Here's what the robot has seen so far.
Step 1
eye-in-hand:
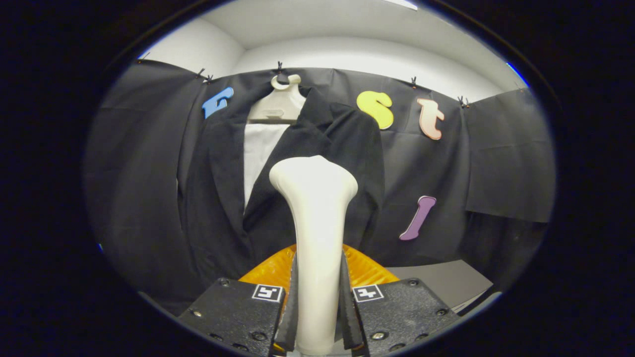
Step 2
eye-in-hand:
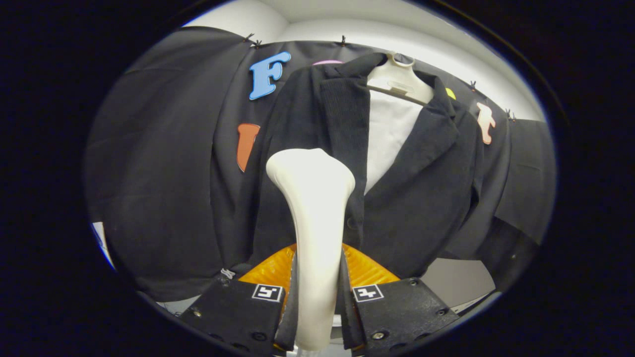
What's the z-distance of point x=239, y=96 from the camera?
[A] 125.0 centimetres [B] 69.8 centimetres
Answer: B
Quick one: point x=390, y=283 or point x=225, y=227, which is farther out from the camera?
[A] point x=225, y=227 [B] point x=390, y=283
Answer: A
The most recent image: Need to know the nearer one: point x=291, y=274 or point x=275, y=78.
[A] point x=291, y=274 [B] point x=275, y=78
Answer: A
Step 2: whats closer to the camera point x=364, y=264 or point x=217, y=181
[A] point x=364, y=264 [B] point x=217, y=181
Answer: A
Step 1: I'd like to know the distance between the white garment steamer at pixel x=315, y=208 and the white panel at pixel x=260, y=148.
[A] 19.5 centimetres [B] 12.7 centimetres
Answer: A
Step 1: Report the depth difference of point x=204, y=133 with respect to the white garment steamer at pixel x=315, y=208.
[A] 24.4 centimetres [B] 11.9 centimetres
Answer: B
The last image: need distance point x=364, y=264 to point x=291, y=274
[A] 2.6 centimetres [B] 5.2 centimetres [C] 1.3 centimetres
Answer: B
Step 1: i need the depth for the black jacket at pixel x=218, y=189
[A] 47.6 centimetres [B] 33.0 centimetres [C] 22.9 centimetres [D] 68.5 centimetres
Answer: C
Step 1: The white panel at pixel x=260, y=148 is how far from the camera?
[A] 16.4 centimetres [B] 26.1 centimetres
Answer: B
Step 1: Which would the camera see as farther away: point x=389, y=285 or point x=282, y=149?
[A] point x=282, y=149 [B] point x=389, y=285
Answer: A
